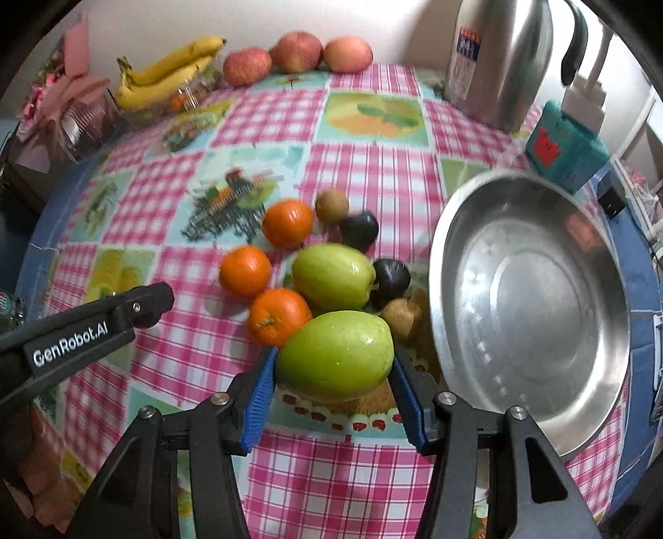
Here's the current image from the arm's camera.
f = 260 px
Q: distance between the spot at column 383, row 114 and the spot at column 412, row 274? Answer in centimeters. 19.7 centimeters
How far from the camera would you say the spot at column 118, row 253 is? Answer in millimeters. 204 millimeters
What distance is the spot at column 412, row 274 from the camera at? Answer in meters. 0.175 meters
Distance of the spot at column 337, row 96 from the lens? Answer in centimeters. 25.6 centimeters
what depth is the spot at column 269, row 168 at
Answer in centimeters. 21.9 centimeters
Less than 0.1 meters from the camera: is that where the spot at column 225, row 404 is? Yes
